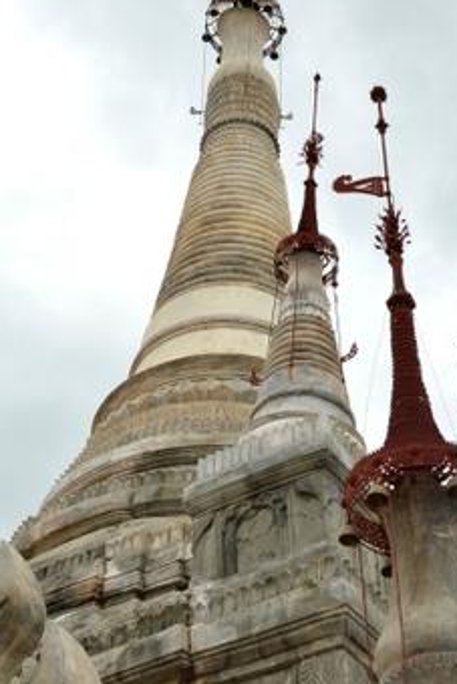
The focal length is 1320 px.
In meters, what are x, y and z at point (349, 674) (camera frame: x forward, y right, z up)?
(8.73, 0.81, -2.23)

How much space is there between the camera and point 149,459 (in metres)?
14.0

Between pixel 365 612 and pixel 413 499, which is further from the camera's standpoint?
pixel 365 612

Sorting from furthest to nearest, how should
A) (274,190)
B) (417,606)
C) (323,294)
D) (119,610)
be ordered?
(274,190) → (323,294) → (119,610) → (417,606)

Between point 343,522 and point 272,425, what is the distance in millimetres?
1434

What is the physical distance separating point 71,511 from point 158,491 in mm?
982

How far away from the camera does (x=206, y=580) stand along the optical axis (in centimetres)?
1037

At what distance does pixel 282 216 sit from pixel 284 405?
26.0 ft

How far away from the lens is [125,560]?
464 inches

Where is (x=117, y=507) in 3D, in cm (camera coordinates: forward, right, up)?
(1332, -111, -167)

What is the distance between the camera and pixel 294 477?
10.4 meters

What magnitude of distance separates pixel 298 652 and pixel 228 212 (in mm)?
10401

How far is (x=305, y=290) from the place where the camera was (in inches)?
511

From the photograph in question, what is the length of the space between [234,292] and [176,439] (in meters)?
3.47

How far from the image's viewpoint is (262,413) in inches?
459

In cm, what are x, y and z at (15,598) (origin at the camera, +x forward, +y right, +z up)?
(895, -144, -174)

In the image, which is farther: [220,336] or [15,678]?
[220,336]

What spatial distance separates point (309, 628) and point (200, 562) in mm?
1731

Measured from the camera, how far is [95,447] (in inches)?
607

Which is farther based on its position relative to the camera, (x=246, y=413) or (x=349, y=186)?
(x=246, y=413)

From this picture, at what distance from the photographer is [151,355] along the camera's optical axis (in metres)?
16.8

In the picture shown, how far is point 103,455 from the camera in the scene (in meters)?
14.7

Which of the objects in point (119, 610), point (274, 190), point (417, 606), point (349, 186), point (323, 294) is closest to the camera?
point (417, 606)
